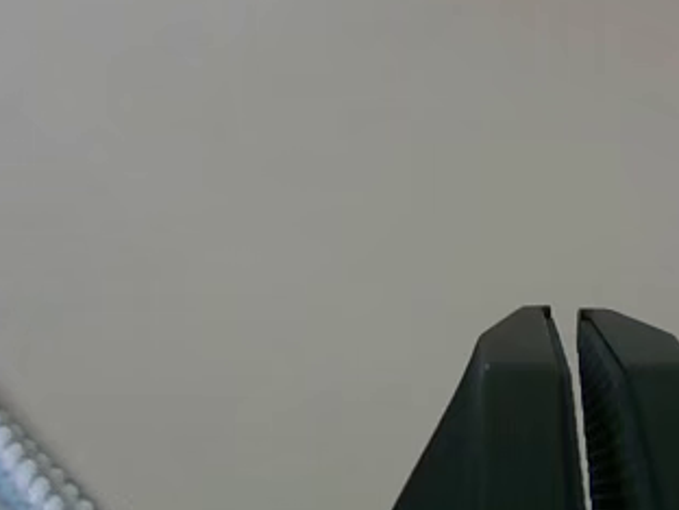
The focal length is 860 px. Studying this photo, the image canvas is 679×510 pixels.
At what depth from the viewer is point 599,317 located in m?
0.086

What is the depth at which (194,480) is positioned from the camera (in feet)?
0.659

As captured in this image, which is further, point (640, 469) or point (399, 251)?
point (399, 251)

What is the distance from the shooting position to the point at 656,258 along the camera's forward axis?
259 mm

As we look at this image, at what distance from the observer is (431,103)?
357mm

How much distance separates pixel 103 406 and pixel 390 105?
7.24 inches

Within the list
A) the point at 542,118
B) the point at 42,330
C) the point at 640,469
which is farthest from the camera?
the point at 542,118

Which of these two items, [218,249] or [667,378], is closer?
[667,378]

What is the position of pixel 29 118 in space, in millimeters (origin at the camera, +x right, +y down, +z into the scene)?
(-121, -54, 361)

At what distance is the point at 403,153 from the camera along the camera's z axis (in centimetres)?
32.0

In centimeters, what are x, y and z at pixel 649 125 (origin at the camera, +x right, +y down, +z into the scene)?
(12.6, -5.3, 33.7)

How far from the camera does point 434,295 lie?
0.247 meters

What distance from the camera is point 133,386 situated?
0.227m

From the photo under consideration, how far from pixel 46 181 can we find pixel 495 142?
0.162 m

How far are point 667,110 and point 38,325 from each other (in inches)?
10.00

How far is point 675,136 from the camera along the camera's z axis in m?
0.329

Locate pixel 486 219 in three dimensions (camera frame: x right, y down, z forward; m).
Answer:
(0.049, -0.012, 0.280)

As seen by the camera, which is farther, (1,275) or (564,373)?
(1,275)

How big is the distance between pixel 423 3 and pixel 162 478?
32.7 centimetres

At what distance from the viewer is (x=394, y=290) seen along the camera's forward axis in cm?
25.0

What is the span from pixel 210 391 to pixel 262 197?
0.092 metres

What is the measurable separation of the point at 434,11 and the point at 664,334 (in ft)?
1.277

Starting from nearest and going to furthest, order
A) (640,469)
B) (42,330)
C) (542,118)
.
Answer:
(640,469)
(42,330)
(542,118)
